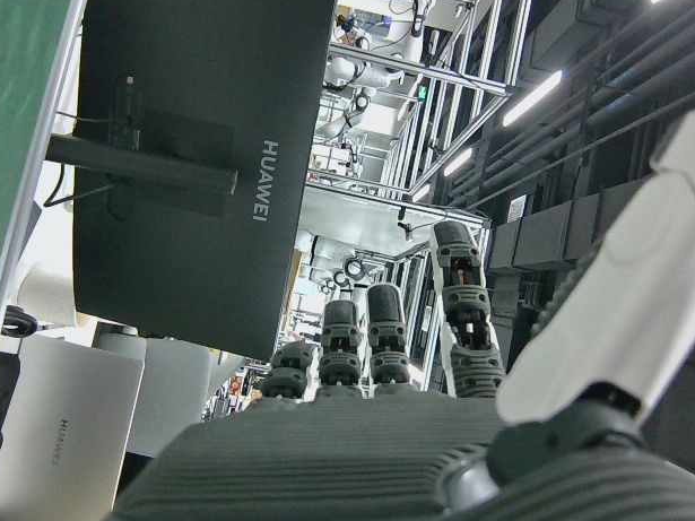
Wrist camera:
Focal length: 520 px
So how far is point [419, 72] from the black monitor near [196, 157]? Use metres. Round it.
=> I get 1.84 m.
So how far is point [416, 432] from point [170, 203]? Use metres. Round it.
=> I get 0.67 m.
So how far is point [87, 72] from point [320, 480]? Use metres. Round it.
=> I get 0.71 m.
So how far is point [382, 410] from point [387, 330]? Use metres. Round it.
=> I get 0.14 m.
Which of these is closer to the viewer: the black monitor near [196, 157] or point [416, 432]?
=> Point [416, 432] is closest.
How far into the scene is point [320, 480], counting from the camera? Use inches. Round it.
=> I'd say 4 in.
